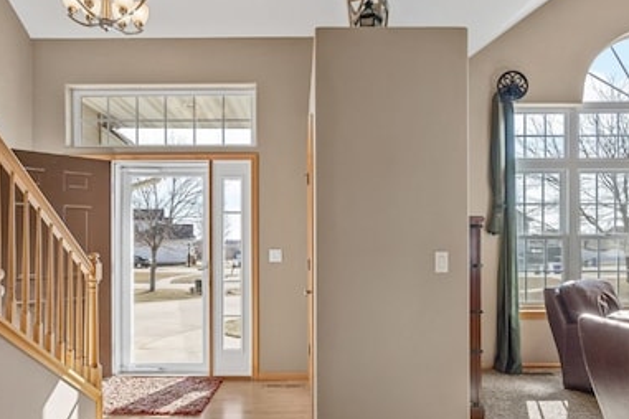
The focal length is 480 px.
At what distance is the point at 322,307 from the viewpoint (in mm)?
2444

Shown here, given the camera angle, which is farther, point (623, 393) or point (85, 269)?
point (85, 269)

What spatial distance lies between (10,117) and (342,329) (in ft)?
11.5

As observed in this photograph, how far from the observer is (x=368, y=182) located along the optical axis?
2505 millimetres

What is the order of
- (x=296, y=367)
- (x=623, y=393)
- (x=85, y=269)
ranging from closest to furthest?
(x=623, y=393) < (x=85, y=269) < (x=296, y=367)

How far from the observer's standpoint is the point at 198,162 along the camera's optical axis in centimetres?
443

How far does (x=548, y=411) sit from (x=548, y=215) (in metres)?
2.18

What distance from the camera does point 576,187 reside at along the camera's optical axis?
4.87 metres

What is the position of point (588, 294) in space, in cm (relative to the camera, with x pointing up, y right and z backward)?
(-68, 215, -375)

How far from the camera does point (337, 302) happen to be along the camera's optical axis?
2457 millimetres

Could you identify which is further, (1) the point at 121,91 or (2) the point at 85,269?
(1) the point at 121,91

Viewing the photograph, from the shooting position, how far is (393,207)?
250 centimetres

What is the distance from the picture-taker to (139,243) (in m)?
4.46

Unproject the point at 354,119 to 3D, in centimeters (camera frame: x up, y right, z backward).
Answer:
(45, 20, -252)

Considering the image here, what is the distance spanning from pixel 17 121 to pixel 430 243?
148 inches

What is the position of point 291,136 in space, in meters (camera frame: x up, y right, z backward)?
(0.65, -0.21, -4.43)

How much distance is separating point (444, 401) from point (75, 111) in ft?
13.4

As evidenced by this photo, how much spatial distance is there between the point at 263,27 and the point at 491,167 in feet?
8.13

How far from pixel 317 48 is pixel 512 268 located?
302 cm

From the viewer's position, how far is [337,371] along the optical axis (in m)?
2.42

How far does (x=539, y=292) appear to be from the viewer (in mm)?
4801

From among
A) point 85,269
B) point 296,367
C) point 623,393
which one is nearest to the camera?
point 623,393
